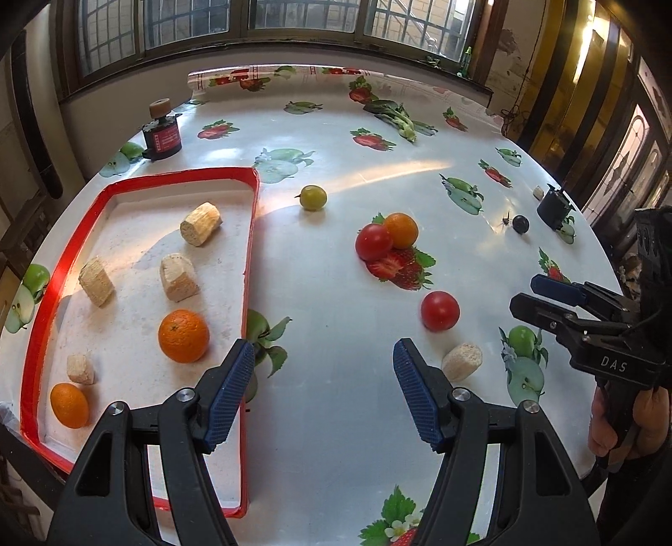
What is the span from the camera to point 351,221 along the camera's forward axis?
0.857ft

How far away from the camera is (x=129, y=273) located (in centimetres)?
19.2

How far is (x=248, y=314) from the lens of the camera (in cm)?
18.9

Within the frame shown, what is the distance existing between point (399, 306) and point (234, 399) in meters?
0.157

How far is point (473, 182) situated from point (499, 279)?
0.697 feet

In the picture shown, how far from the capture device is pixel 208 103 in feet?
1.536

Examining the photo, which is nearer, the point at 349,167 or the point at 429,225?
the point at 429,225

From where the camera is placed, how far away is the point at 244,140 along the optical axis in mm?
354

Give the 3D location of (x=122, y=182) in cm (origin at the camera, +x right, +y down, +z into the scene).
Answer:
(-24.2, -11.3, 22.7)

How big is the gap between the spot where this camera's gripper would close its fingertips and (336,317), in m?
0.066

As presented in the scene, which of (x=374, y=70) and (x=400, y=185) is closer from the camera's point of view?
(x=400, y=185)

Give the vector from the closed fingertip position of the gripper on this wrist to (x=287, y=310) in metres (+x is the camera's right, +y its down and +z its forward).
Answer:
(-0.026, -0.008, 0.064)

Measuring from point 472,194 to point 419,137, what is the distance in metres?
0.188

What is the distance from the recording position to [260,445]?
0.443 ft

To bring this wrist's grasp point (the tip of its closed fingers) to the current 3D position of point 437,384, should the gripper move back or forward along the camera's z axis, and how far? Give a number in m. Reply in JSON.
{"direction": "back", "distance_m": 0.052}

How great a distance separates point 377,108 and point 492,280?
0.448 m

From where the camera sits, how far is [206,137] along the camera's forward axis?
359 mm

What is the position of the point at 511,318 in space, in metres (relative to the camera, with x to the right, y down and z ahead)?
(0.194, 0.044, 0.211)

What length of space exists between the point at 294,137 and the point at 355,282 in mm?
278

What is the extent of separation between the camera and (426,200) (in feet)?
0.993

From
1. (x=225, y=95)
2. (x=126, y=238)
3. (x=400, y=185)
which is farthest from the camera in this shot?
(x=225, y=95)

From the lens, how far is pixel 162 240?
0.716 ft

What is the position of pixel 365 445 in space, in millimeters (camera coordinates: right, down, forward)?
(28, 111, 142)

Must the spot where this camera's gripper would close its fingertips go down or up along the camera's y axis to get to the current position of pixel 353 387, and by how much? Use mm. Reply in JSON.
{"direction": "down", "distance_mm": 42}

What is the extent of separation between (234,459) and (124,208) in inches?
11.64

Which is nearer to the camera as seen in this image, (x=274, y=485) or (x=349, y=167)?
(x=274, y=485)

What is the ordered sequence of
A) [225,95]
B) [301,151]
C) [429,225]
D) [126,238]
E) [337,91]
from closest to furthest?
[126,238], [429,225], [301,151], [225,95], [337,91]
